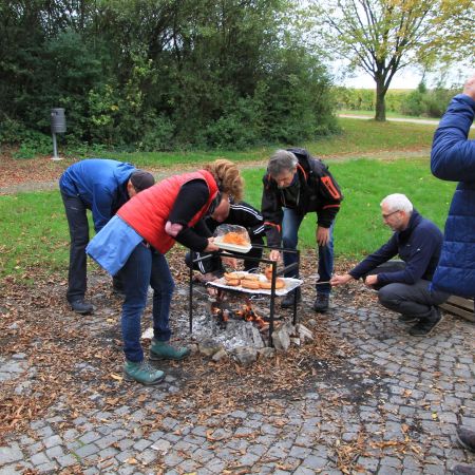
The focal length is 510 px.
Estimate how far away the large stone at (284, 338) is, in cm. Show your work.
Edge pixels: (284, 323), (284, 351)
Real size ≈ 22.4 cm
Size in pixels = 351 − 323 = 28 px
Depth = focal length × real size ÷ size in pixels = 510 × 22.4 ÷ 28 = 408.0 cm
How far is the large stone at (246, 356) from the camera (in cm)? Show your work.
Edge pixels: (232, 356), (257, 356)
Real size ≈ 19.4 cm
Size in pixels = 257 − 232 = 25 px
Depth = focal length × real size ÷ size in pixels = 510 × 19.4 ÷ 25 = 395.8 cm
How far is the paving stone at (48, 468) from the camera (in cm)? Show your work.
Edge pixels: (36, 470), (57, 466)
Real size ≈ 11.7 cm
Size in pixels = √((57 − 36)² + (470 − 466)²) = 21 px
Depth = focal length × real size ÷ size in pixels = 510 × 11.7 ÷ 21 = 284.1 cm
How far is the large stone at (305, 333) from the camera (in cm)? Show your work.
Edge pixels: (302, 324), (302, 341)
Real size ≈ 14.7 cm
Size in pixels = 341 − 324 = 17 px
Depth = focal length × real size ÷ size in pixels = 510 × 14.7 ÷ 17 = 441.0 cm
